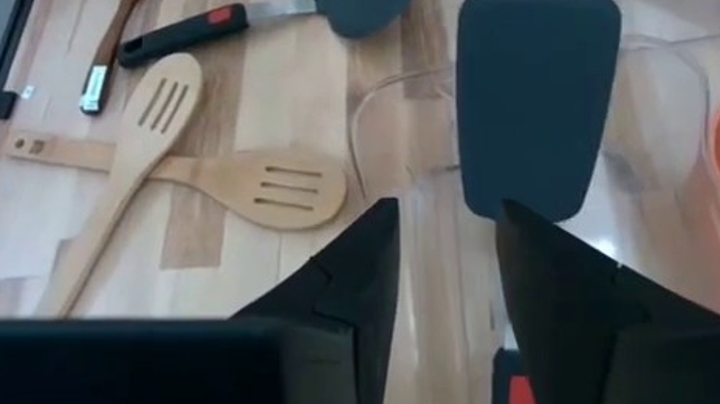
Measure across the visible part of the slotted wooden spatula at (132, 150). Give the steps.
Real span: about 20.1 cm
Edge pixels: (43, 293), (192, 57)
Span in the image = sqrt((192 - 43)^2 + (293 - 57)^2) = 279 px
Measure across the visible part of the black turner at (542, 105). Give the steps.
Real span: about 7.3 cm
Edge pixels: (457, 103), (607, 107)
Span in the image = sqrt((607 - 457)^2 + (107 - 103)^2) = 150 px
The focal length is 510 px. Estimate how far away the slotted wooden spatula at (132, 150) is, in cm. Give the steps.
Distance from the camera = focal length * real span / span in the image = 510 * 20.1 / 279 = 36.7 cm
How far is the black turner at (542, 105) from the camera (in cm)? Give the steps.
Distance from the camera = focal length * real span / span in the image = 510 * 7.3 / 150 = 24.8 cm
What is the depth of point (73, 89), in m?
0.433
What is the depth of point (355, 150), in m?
0.364
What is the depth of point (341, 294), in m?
0.065
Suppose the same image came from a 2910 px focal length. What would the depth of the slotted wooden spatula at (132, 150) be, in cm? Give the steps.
Distance from the camera = focal length * real span / span in the image = 2910 * 20.1 / 279 = 209.6 cm
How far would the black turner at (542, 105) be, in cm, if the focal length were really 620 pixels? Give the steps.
Distance from the camera = focal length * real span / span in the image = 620 * 7.3 / 150 = 30.2 cm
